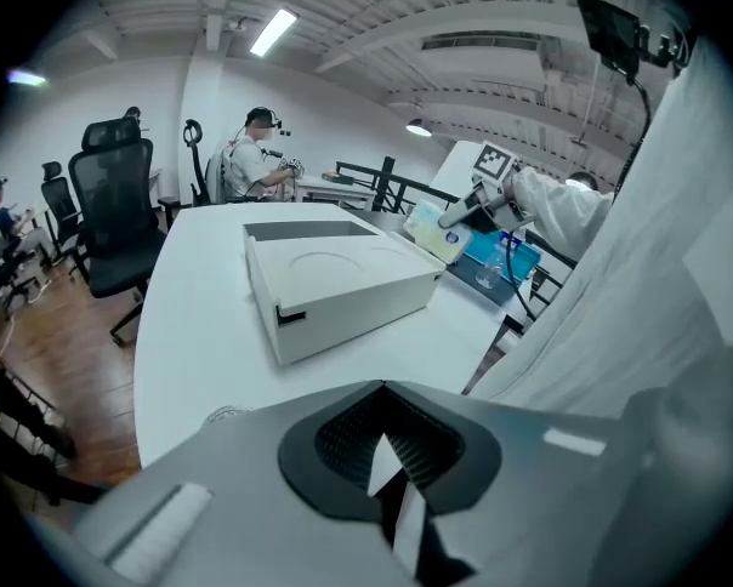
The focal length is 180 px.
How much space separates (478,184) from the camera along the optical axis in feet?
0.90

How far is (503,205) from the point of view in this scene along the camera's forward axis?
252 millimetres

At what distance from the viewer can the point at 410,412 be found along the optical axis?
7.7 cm

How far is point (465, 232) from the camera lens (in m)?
0.31

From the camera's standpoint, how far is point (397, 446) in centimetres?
8.9

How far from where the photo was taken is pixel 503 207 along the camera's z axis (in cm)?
25.4

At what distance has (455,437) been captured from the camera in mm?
53
